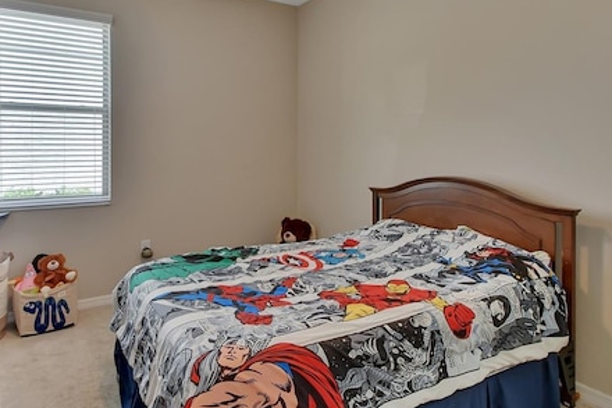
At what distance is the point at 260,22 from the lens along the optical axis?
4372 mm

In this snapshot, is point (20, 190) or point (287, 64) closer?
point (20, 190)

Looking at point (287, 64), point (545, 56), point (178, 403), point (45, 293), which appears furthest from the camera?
point (287, 64)

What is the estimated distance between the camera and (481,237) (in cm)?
258

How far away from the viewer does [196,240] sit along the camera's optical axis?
13.6ft

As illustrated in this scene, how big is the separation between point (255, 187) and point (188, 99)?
1113mm

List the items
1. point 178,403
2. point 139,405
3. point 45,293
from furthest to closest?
1. point 45,293
2. point 139,405
3. point 178,403

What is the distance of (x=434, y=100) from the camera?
319 centimetres

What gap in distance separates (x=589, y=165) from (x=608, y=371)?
42.9 inches

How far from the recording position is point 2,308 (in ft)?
9.75

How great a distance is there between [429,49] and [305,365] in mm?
2635

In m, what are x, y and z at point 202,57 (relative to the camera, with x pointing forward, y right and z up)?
(4.04, -1.00, 1.41)

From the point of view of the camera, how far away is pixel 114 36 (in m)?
3.57

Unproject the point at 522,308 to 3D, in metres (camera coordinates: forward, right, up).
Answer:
(2.06, 1.00, -0.49)

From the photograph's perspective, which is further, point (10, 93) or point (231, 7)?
point (231, 7)

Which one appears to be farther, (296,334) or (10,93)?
(10,93)

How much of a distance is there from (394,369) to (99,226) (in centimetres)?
297

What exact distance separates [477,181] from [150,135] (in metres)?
2.75

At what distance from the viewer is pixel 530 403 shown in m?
2.11

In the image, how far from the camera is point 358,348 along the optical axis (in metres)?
1.52

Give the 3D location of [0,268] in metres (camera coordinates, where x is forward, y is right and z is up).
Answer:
(2.92, -2.19, -0.46)

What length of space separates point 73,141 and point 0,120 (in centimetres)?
53

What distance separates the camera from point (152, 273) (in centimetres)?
221
